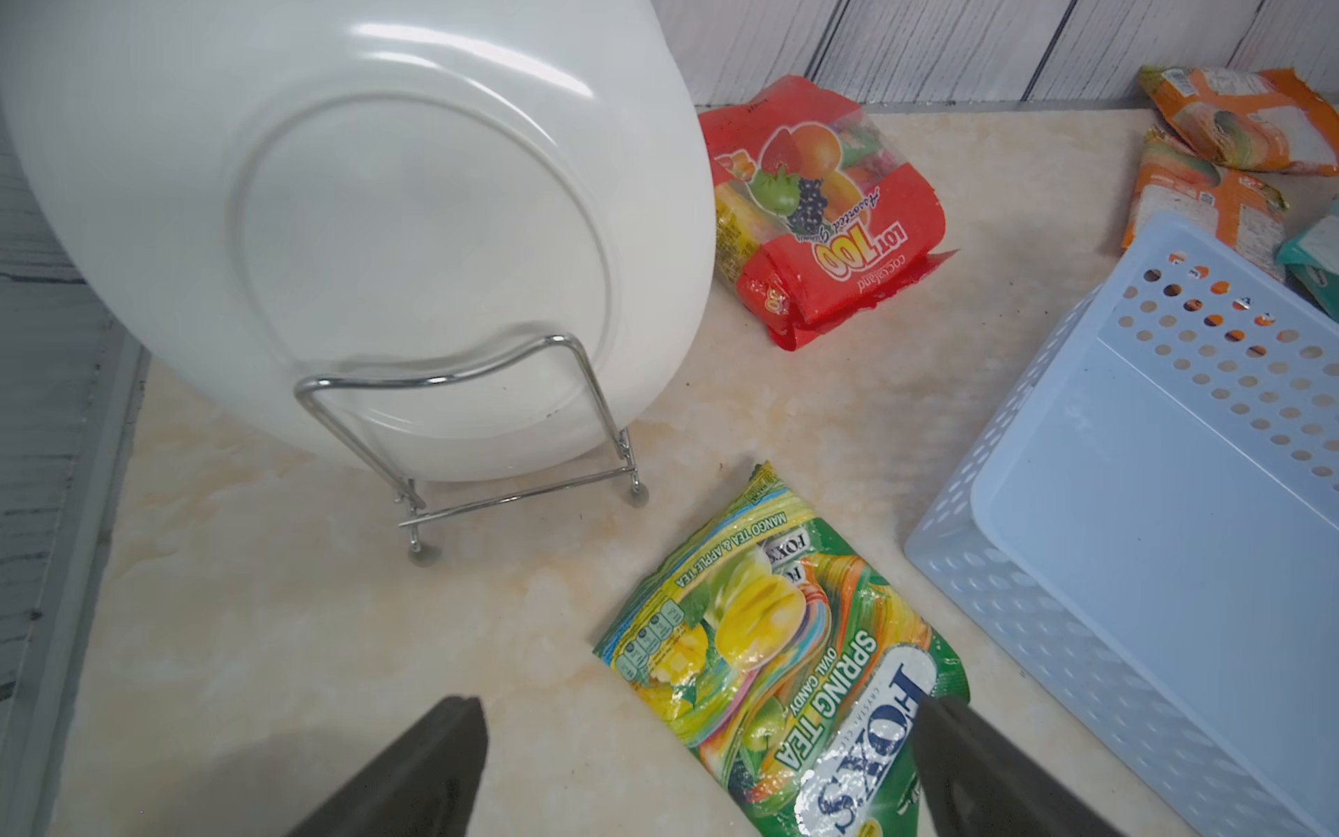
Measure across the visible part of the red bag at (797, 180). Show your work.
Physical size ≈ 14.5 cm
Endpoints: (753, 100), (868, 307)
Size in the image = √((868 - 753)² + (307 - 100)²) = 237 px
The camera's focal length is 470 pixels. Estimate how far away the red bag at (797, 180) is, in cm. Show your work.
Distance = focal length · physical size / size in the image = 470 · 14.5 / 237 = 28.8 cm
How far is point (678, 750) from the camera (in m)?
0.227
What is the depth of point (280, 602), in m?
0.228
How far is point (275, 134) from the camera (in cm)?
11.2
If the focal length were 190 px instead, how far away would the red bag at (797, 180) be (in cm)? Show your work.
Distance = focal length · physical size / size in the image = 190 · 14.5 / 237 = 11.6 cm
